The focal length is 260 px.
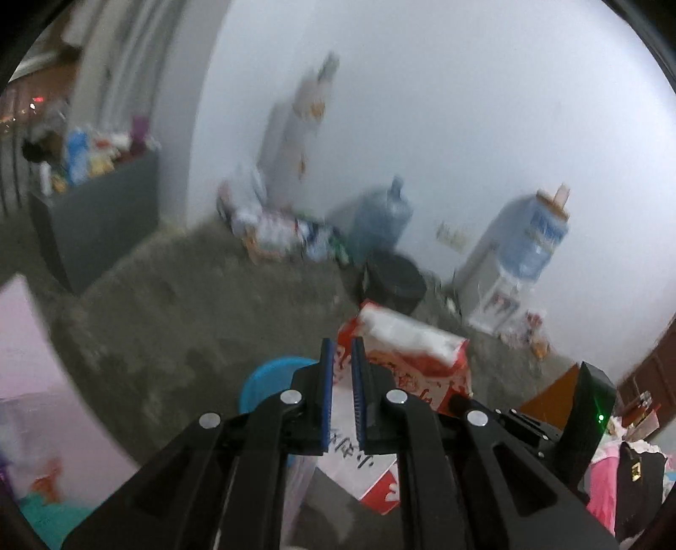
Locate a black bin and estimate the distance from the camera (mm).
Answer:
(395, 281), 1034 mm

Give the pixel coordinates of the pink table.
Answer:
(25, 363)

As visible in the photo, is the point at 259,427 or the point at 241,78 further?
the point at 241,78

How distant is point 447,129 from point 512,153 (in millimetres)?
364

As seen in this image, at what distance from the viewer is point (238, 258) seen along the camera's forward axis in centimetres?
109.2

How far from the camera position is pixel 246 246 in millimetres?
1143

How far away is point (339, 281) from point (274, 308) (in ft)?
1.206

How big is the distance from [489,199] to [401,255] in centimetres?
59.5

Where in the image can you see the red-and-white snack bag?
[405, 359]

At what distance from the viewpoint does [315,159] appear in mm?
1250

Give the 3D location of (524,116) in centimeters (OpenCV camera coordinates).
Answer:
(91.8, -83.2, 82.3)

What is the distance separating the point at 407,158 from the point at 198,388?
4.280 feet

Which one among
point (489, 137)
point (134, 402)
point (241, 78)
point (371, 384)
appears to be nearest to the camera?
point (371, 384)

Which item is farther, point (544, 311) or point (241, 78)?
point (544, 311)

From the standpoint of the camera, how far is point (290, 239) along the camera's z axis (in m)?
1.191

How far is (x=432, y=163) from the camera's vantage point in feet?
3.735

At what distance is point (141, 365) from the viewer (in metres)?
0.587

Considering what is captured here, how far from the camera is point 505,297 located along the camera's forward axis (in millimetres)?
1194

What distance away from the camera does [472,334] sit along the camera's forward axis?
4.197 feet

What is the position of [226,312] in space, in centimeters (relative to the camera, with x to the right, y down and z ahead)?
(-40.0, 9.5, 86.5)
